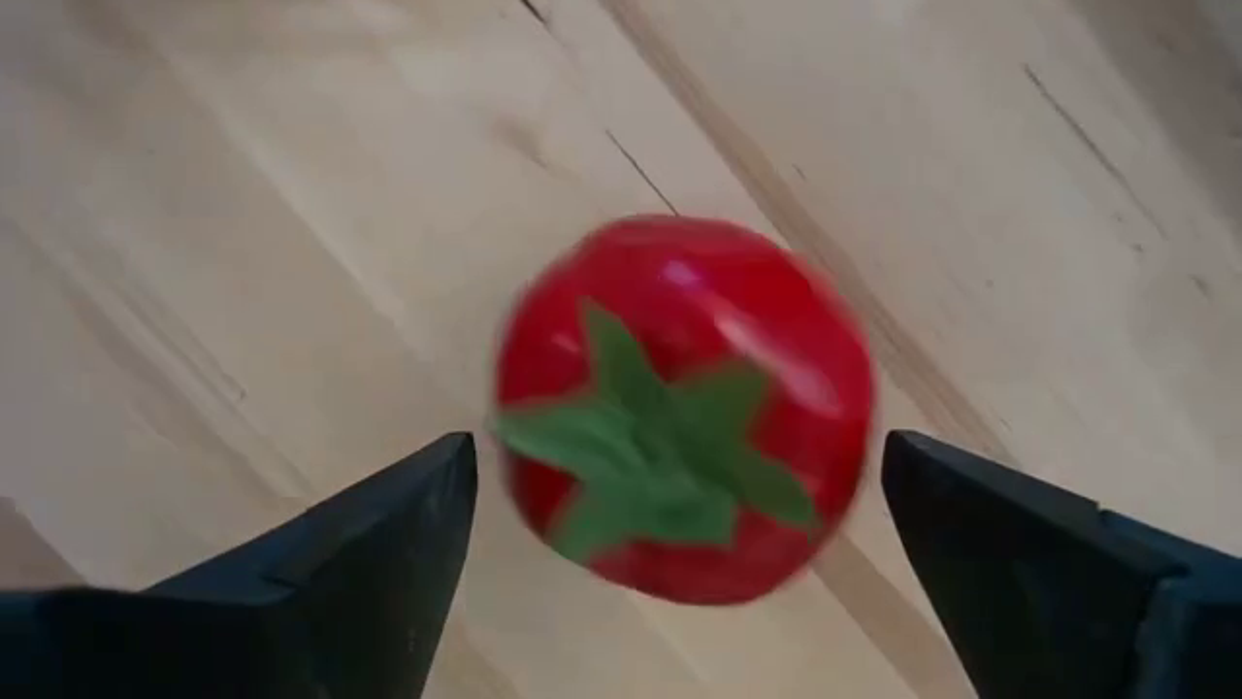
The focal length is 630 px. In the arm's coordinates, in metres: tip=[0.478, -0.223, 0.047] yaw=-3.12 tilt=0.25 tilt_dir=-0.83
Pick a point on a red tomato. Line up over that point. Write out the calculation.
Red tomato: at (680, 410)
Spot straight below the gripper: (693, 456)
Offset right in the picture ~ -0.002 m
Offset up in the picture ~ 0.013 m
Picture right, in the arm's axes = (cos(yaw), sin(yaw)) = (cos(-3.12), sin(-3.12)) = (-1.000, -0.022)
Picture up, in the arm's axes = (-sin(yaw), cos(yaw)) = (0.022, -1.000)
Move = offset right * picture right + offset up * picture up = -0.002 * (-1.000, -0.022) + 0.013 * (0.022, -1.000) = (0.002, -0.013) m
Goal = tip + move = (0.478, -0.223) + (0.002, -0.013) = (0.480, -0.236) m
Distance to move = sqrt(0.002**2 + (-0.013)**2) = 0.013 m
Lined up to begin with (within 0.02 m)? 0.013 < 0.02, so yes
